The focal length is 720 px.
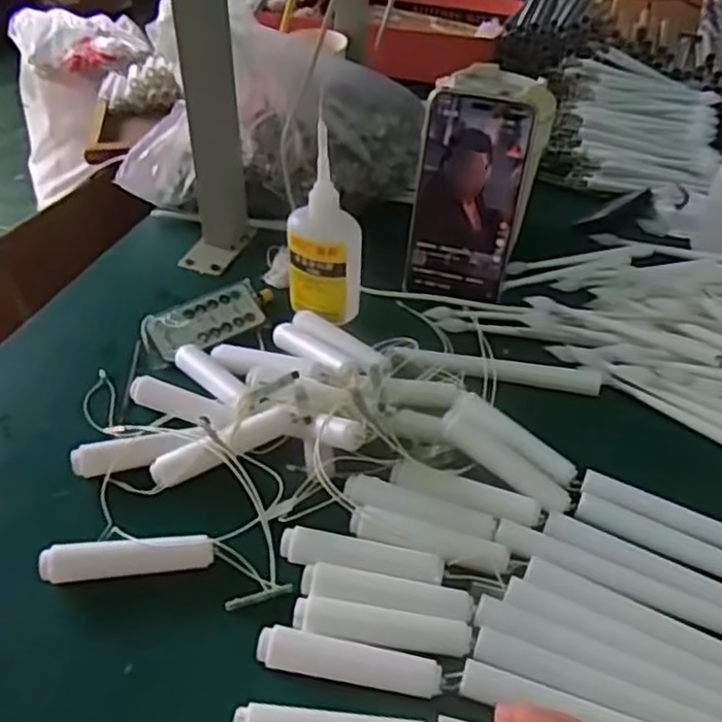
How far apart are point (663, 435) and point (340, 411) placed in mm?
225

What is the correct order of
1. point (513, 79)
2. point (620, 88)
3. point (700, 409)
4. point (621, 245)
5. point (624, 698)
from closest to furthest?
point (624, 698)
point (700, 409)
point (513, 79)
point (621, 245)
point (620, 88)

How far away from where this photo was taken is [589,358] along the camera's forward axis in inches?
20.81

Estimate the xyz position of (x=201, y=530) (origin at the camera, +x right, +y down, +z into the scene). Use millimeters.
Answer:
(-93, 99, 419)

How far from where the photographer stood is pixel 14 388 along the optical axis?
0.502m

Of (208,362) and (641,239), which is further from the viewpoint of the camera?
(641,239)

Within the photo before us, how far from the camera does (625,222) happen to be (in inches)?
26.96

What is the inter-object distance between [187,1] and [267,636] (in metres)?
0.432

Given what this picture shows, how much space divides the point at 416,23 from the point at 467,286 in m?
0.616

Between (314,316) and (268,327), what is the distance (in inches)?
1.45

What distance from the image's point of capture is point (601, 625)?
381 mm

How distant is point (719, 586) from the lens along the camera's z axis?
1.295 feet

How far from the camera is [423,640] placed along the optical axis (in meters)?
0.365

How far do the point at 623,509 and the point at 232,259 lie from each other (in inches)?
15.06

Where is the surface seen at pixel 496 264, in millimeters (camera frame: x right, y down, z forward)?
(106, -75, 560)

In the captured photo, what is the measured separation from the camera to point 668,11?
4.656 ft

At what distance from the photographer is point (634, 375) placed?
1.685 feet

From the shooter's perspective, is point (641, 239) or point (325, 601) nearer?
point (325, 601)

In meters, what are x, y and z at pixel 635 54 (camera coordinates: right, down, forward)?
(0.332, -0.370, 0.866)

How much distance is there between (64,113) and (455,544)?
161.7 centimetres

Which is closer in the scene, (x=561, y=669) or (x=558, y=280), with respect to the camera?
(x=561, y=669)

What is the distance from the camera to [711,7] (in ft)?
4.054

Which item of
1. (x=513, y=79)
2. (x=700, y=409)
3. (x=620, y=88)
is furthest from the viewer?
(x=620, y=88)
